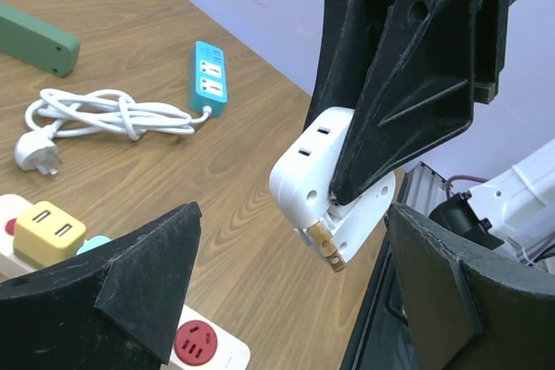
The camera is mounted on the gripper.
Vertically in the frame, which direction is the yellow adapter from the plug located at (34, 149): down or up? -> down
Which direction should the gripper move sideways to line up with the plug? -> left
Which lateral side of the yellow adapter, as seen in the photo, are the fingertips on? -> right
would the gripper's fingertips end up beyond the plug after going 7 centimetres forward? Write 1 for yes and 0 for no. -> 0
